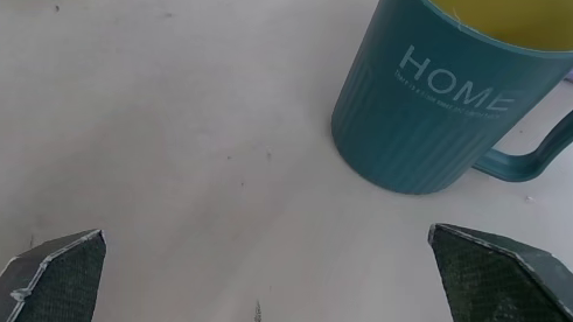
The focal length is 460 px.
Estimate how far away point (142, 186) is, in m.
0.199
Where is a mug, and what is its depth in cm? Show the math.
Position in the image: (461, 89)
Endpoints: (368, 27), (541, 101)
Span in the image = sqrt((541 - 368)^2 + (101 - 27)^2) = 188 px
Actual span: about 6.6 cm
Distance = focal length * actual span / span in the image = 460 * 6.6 / 188 = 16.1 cm
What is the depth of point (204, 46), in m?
0.253
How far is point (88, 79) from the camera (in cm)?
22.9
